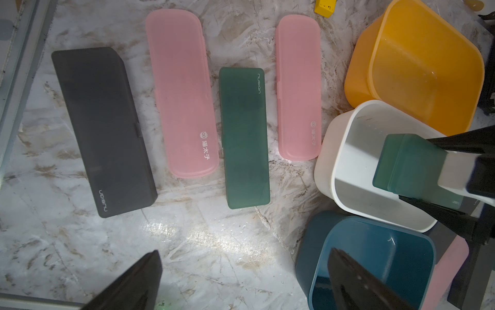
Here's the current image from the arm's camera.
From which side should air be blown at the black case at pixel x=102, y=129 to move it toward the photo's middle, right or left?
left
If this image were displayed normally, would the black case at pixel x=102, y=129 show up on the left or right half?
left
